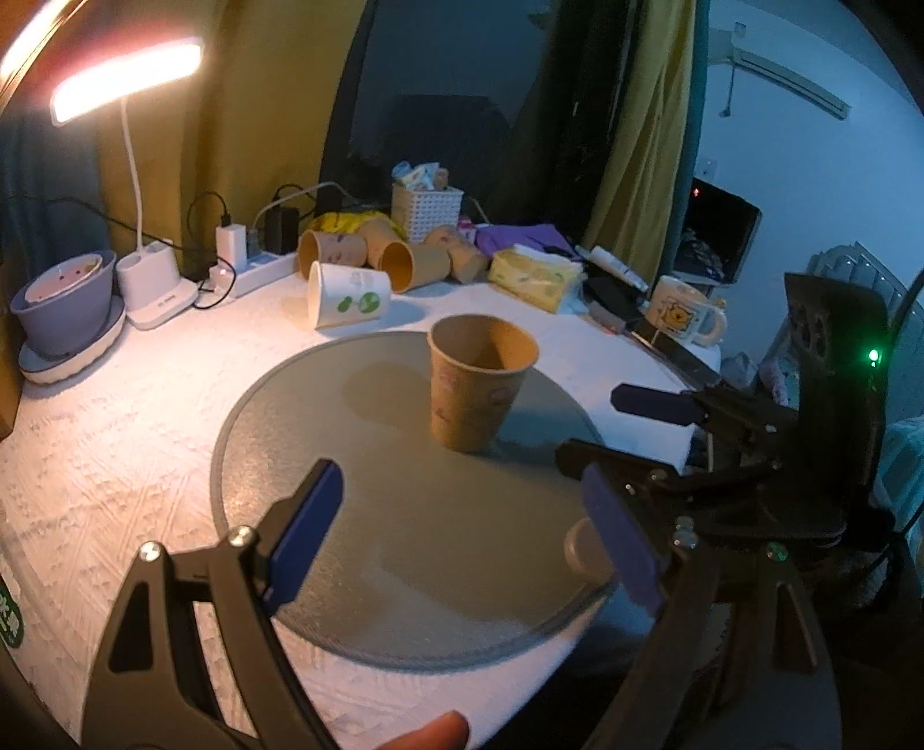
To fit around the brown paper cup at pixel [483, 357], the fingers should spread 0.061 meters.
The true length of the brown paper cup at pixel [483, 357], not its pixel size, is 0.100 meters.
The brown paper cup at pixel [483, 357] sits 0.275 meters from the camera.
The camera is separated from the white basket by 0.542 meters.
